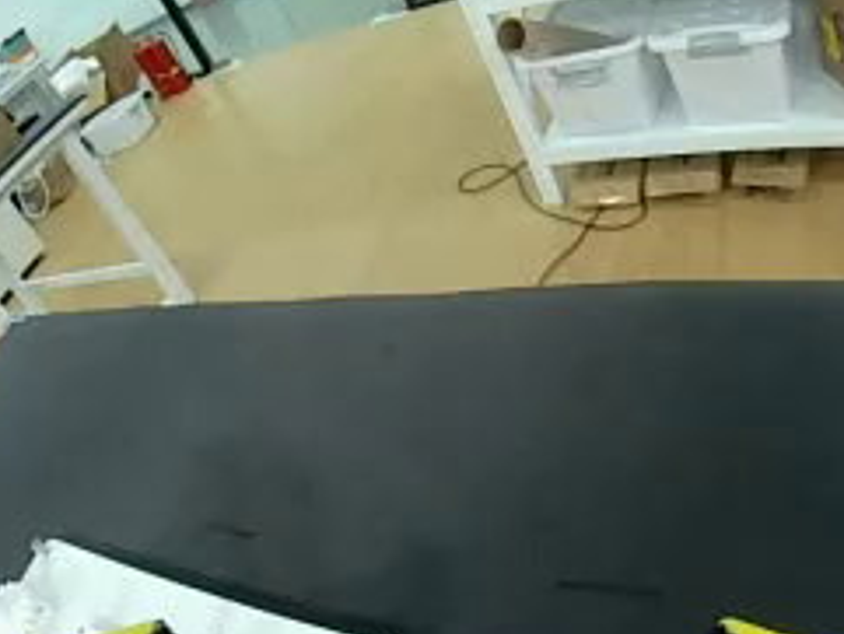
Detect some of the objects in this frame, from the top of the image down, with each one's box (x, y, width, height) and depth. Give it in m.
brown cardboard box: [77, 25, 67, 77]; 3.290 m
brown cardboard box: [732, 151, 77, 42]; 1.470 m
brown cardboard box: [644, 154, 81, 46]; 1.549 m
brown cardboard box: [567, 161, 77, 49]; 1.673 m

